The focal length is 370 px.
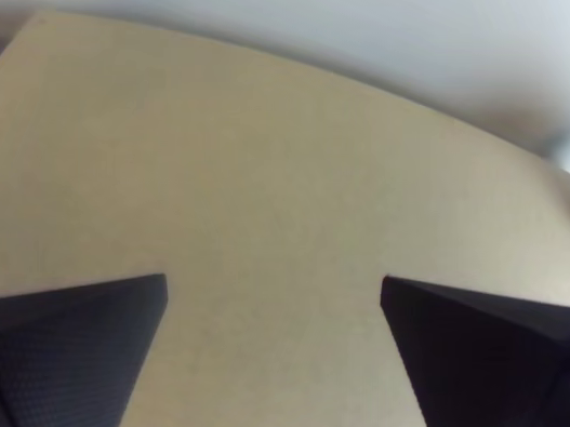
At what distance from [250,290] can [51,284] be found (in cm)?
15.9

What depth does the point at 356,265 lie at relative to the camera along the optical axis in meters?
0.34

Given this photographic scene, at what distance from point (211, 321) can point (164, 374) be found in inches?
2.17

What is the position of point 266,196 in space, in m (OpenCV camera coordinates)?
(-0.017, -0.016, 0.345)

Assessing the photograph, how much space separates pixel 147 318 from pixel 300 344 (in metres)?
0.21

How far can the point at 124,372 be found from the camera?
0.08 metres

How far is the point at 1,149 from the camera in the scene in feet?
0.89

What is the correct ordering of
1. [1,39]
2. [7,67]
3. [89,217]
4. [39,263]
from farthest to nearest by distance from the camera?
[1,39] → [7,67] → [89,217] → [39,263]

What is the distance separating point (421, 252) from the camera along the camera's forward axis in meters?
0.38

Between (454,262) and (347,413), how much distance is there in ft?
0.68

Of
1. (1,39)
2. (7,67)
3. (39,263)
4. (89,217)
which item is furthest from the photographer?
(1,39)

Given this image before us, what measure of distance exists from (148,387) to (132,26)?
0.41m

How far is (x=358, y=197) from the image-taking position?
38.3 centimetres

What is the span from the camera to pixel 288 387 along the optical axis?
0.27 metres

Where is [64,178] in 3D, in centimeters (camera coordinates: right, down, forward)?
(-19.2, -2.8, 28.4)

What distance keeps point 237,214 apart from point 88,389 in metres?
0.26

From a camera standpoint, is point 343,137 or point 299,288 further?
point 343,137

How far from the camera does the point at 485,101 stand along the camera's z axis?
24.88 inches

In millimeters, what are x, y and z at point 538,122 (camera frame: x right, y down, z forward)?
(559, -189, 666)

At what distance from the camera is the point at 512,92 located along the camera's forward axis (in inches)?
23.72

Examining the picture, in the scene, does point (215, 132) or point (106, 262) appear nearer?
point (106, 262)

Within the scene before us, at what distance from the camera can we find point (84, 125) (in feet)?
1.03

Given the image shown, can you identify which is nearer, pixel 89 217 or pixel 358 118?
pixel 89 217
